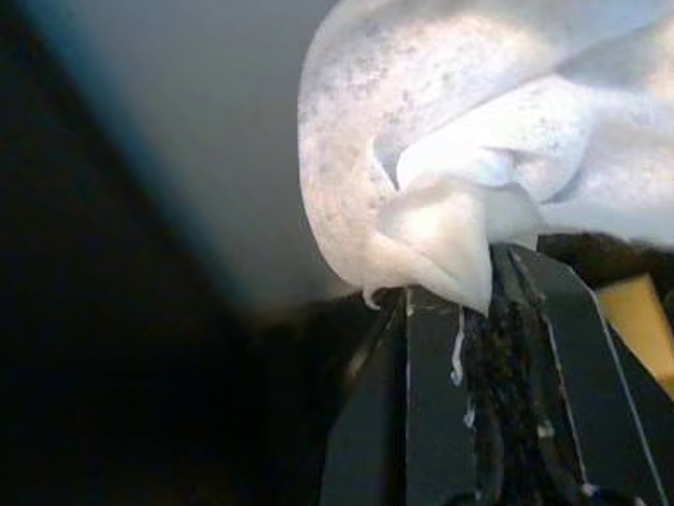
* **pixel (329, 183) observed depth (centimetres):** 10.8
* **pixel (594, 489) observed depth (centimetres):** 6.0
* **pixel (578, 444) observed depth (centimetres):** 6.4
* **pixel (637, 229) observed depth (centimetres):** 10.3
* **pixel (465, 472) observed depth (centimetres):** 6.4
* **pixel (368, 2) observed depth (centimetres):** 10.5
